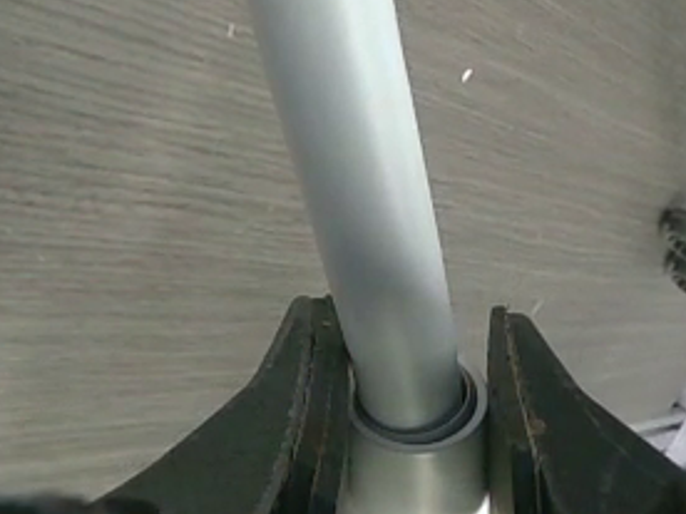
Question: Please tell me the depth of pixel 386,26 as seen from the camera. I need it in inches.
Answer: 3.8 inches

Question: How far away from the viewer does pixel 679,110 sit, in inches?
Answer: 19.8 inches

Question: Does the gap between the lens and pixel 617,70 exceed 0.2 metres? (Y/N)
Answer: Y

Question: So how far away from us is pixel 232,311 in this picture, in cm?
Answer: 33.4 centimetres

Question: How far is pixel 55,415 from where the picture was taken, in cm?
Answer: 30.3 centimetres

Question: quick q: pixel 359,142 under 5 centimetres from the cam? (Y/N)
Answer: N

